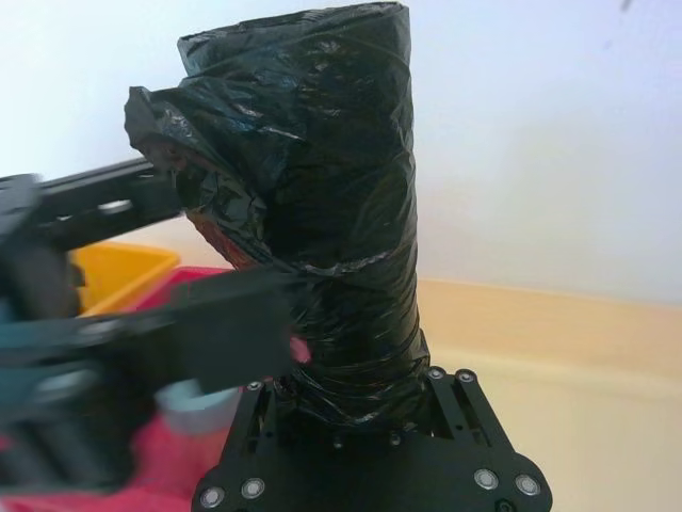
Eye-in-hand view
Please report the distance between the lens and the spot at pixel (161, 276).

0.421 meters

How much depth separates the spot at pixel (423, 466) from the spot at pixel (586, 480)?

0.190 meters

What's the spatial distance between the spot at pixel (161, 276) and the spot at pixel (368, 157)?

0.385 meters

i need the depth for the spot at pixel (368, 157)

0.088 meters

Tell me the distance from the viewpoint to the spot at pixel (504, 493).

0.097 meters

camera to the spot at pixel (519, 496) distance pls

0.096 meters

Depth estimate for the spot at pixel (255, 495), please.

0.100 meters

